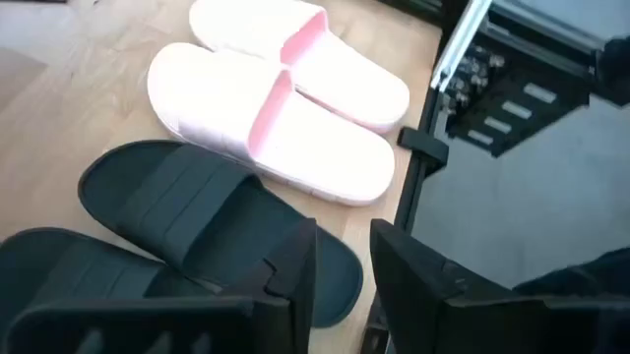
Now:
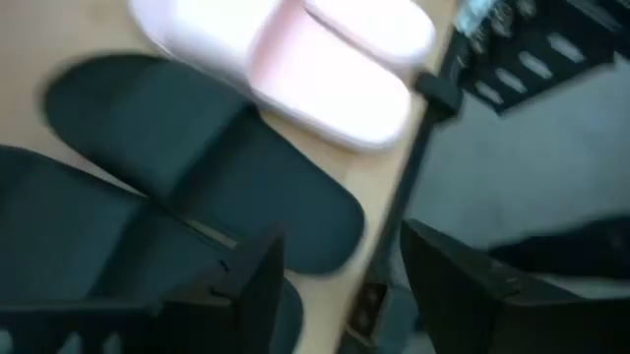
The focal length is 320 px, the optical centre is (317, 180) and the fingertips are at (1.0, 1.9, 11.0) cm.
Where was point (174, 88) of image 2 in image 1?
[187, 167]
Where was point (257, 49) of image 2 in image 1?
[255, 127]
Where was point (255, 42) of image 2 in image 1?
[254, 121]
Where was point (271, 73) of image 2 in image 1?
[268, 145]
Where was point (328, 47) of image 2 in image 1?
[316, 118]
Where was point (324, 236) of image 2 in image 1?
[325, 290]
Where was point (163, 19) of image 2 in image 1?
[177, 111]
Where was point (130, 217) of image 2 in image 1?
[151, 281]
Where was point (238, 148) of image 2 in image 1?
[243, 214]
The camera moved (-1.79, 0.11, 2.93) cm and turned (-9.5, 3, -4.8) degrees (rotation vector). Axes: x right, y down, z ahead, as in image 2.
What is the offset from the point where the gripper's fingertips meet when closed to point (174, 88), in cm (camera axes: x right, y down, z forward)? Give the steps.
Same point in image 1: (187, 167)
Lens distortion: small, but there's too little parallax to triangulate reliably
Depth ~ 20.2 cm
Right of the camera = (x - centre x) * depth / focal length = (174 - 317) * 20.2 / 320 = -9.0 cm
Down from the camera = (y - centre y) * depth / focal length = (88 - 180) * 20.2 / 320 = -5.8 cm
From the fingertips = (right, down, depth) - fingertips = (-9.0, -5.8, 20.2) - (1.0, 1.9, 11.0) = (-10.0, -7.7, 9.2) cm
If I closed now, would that point be between the fingertips? no
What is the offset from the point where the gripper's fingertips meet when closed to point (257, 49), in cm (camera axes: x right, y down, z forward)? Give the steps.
Same point in image 1: (255, 127)
Lens distortion: small
With the camera's turn undone = (255, 127) rotated by (9.5, -3, 4.8) degrees = (241, 63)
Disparity in x = 241 - 257 = -16 px
Pixels from centre = 241 - 317 = -76 px
Depth = (focal length * move right - pixels from centre * move ahead) / disparity = (320 * (-1.79) - (-76) * 2.93) / (-16) = (-572.8 - (-222.68)) / (-16) = -350.12 / (-16) = 21.9 cm
Right of the camera = (x - centre x) * depth / focal length = (257 - 317) * 21.9 / 320 = -4.1 cm
Down from the camera = (y - centre y) * depth / focal length = (49 - 180) * 21.9 / 320 = -9.0 cm
From the fingertips = (right, down, depth) - fingertips = (-4.1, -9.0, 21.9) - (1.0, 1.9, 11.0) = (-5.1, -10.9, 10.9) cm
If I closed now, would that point be between the fingertips? no
